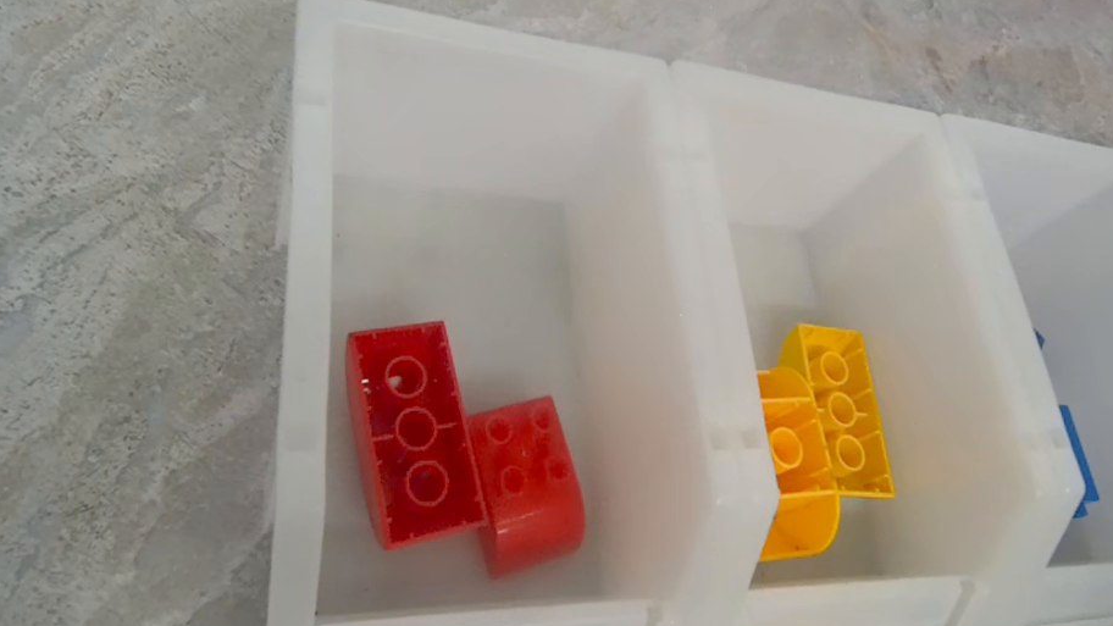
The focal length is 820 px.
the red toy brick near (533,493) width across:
1.2 inches
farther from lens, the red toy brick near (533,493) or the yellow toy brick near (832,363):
the yellow toy brick
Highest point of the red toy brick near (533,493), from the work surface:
1.1 inches
